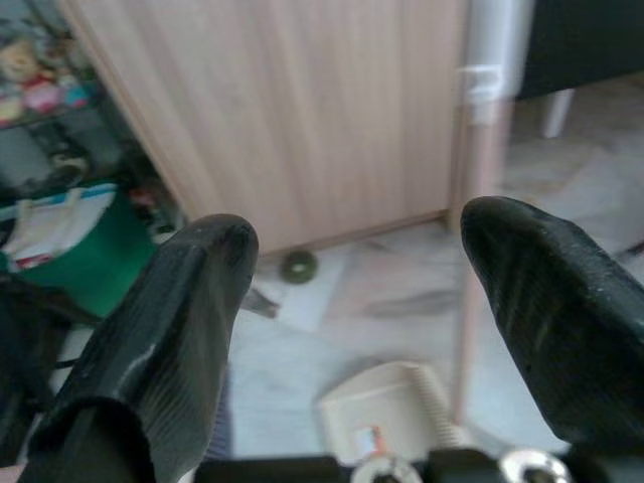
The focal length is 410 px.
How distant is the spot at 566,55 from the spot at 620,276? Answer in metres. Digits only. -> 1.042
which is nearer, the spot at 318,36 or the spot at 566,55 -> spot at 318,36
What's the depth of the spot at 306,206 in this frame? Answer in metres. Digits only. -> 0.886
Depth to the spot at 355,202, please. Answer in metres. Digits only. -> 0.897
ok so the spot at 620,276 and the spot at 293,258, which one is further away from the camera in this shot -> spot at 293,258
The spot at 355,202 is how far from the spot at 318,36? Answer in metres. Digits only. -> 0.364
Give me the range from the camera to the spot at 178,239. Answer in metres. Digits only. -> 0.076
